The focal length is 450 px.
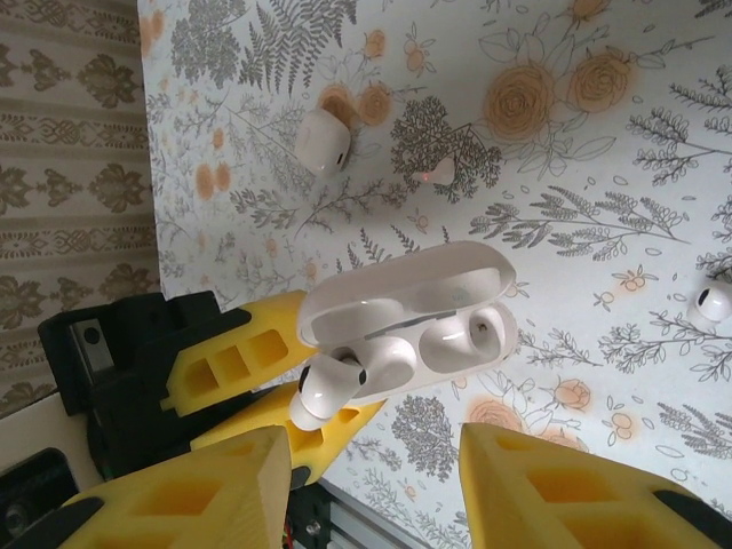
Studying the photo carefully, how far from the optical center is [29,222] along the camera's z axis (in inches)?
21.95

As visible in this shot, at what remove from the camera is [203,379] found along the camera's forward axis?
14.2 cm

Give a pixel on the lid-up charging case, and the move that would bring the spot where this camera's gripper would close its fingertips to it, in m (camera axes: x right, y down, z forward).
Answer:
[412, 303], offset (0.010, -0.028, 0.025)

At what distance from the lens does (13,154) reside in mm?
537

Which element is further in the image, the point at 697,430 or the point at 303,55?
the point at 303,55

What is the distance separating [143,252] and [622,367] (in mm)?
645

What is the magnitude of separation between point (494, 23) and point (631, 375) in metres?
0.201

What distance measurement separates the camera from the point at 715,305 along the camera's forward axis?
0.185 meters

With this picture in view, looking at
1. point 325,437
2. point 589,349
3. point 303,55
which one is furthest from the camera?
point 303,55

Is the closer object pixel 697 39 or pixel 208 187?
pixel 697 39

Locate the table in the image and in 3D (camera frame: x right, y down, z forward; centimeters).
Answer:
[595, 149], at (11.2, -6.2, 21.9)

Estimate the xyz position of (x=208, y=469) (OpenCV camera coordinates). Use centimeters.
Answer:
(-2.6, 3.1, 7.1)

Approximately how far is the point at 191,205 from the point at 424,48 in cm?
34.6

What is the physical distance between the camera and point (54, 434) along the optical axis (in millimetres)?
141

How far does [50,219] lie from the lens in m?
0.574

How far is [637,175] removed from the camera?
208 mm

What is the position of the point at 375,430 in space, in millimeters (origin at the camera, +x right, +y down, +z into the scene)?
(5, 125, 356)

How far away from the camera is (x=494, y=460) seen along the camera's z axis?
73 mm

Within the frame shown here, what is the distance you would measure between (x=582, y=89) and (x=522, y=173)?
49mm
